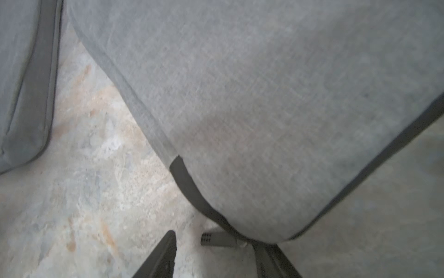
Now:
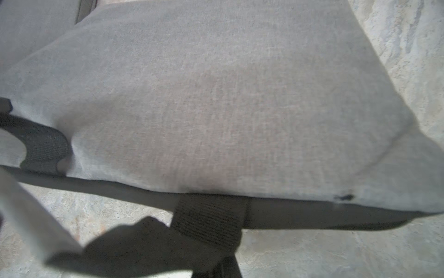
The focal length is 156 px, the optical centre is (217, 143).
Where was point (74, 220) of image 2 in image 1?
[67, 223]
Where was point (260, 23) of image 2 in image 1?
out of view
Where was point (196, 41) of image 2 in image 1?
out of view
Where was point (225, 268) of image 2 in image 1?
on the gripper
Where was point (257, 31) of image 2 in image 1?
out of view
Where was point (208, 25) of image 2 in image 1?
out of view
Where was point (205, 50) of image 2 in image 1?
out of view
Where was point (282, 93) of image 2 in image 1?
out of view
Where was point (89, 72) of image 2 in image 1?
out of view
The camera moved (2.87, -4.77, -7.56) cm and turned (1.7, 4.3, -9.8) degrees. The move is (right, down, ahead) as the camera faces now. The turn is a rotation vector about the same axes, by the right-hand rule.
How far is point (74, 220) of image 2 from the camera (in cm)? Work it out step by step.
In image 1: (67, 223)
Lens distortion: small, but non-square pixels can throw off triangulation
Depth by eye ≈ 21.3 cm
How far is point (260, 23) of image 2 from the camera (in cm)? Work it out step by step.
In image 1: out of view, so can't triangulate
Depth by eye ≈ 13.3 cm
